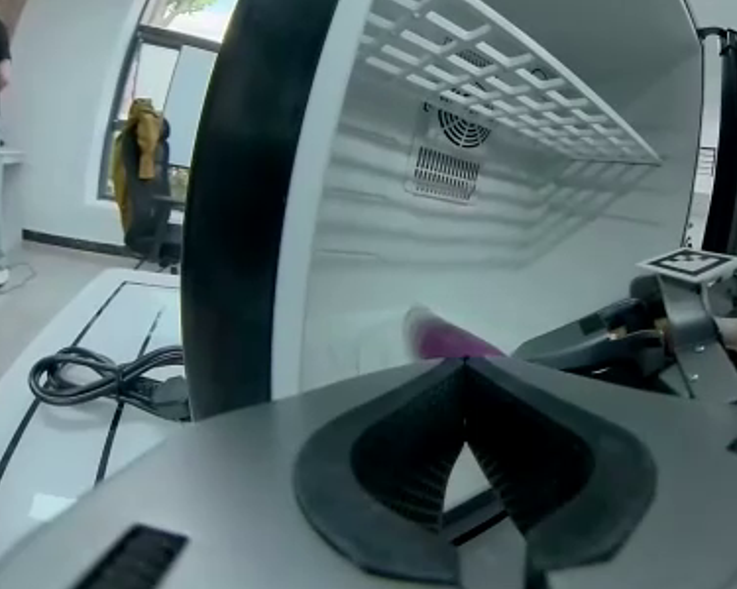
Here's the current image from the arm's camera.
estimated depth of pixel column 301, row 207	2.7 in.
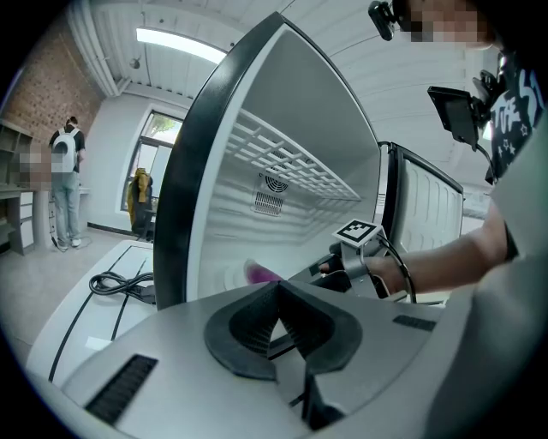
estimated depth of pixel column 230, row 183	11.1 in.
